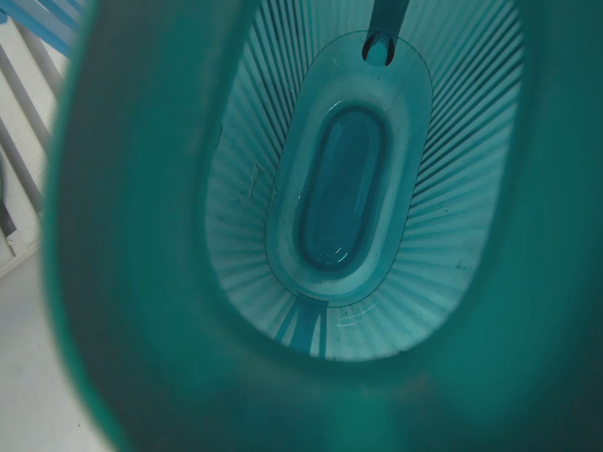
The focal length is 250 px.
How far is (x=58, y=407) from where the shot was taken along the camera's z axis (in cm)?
22.5

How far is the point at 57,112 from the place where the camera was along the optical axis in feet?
0.17

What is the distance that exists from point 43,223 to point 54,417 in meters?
0.28

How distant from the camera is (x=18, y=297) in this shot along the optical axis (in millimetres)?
240

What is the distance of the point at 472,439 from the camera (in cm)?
5.8

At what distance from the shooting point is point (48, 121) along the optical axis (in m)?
0.23

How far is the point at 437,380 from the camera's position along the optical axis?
0.249 ft

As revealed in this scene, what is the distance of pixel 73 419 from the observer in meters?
0.22

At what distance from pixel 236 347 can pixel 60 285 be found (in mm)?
43

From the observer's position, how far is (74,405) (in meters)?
0.22

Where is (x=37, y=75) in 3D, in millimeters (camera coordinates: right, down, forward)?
(-235, -126, 238)

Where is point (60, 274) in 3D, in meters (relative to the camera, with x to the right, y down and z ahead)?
(-0.045, 0.008, 0.049)

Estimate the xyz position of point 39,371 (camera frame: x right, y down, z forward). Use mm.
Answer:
(-226, 118, 230)

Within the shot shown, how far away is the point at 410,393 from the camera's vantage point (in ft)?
0.26
